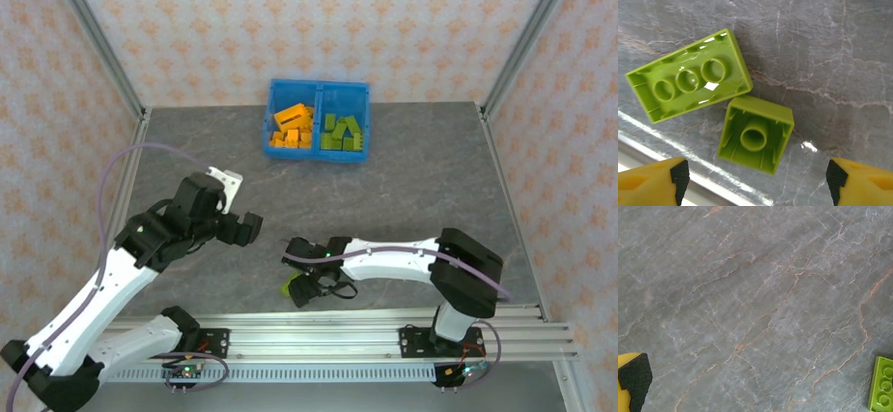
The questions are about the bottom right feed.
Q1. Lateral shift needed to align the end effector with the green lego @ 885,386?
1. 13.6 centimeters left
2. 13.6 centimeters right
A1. 2

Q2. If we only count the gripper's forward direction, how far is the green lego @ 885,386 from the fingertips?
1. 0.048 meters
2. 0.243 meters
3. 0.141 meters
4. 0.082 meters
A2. 3

